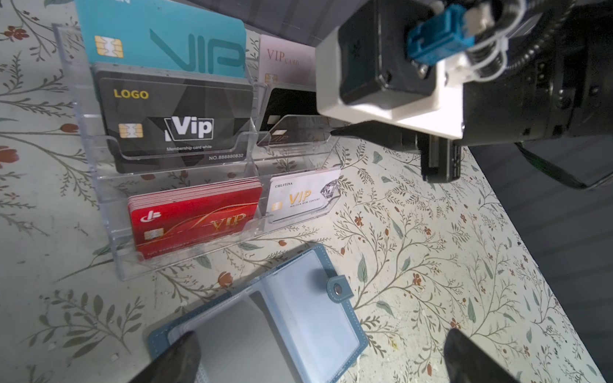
| distance from camera to the dark grey rectangle seen at column 249, row 359 | 7 inches |
| depth at the black credit card seen at column 284, row 135 | 9 inches |
| point column 111, row 316 → the black credit card seen at column 284, row 135 length | 7 inches |
| the dark grey rectangle seen at column 249, row 359 / point column 570, row 39 distance | 10 inches |
| point column 503, row 175 ↔ point column 549, row 298 distance | 11 inches |
| true distance point column 187, row 299 to point column 359, row 335 | 6 inches |
